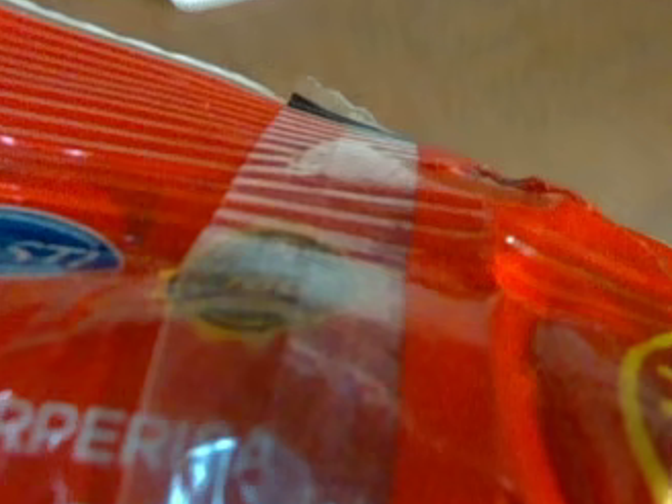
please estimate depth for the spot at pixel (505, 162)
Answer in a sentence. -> The scene depth at the spot at pixel (505, 162) is 43.1 cm.
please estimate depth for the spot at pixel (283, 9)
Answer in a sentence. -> The scene depth at the spot at pixel (283, 9) is 43.3 cm.
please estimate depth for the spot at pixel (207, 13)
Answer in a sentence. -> The scene depth at the spot at pixel (207, 13) is 42.2 cm.
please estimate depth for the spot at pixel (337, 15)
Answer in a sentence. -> The scene depth at the spot at pixel (337, 15) is 43.9 cm.
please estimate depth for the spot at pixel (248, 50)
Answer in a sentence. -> The scene depth at the spot at pixel (248, 50) is 42.1 cm.
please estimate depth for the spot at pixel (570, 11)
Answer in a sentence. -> The scene depth at the spot at pixel (570, 11) is 47.7 cm.
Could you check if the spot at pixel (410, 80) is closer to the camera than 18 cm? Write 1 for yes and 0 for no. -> 0
